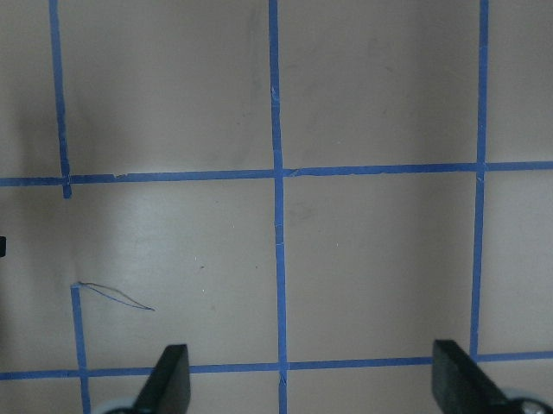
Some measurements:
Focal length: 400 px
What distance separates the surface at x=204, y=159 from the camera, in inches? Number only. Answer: 18.3
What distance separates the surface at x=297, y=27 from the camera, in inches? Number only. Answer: 17.7
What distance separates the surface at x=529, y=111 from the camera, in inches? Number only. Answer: 18.3
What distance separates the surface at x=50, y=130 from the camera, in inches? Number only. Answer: 18.1
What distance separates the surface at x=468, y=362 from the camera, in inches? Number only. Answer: 5.0
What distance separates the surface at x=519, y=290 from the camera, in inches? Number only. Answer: 19.4
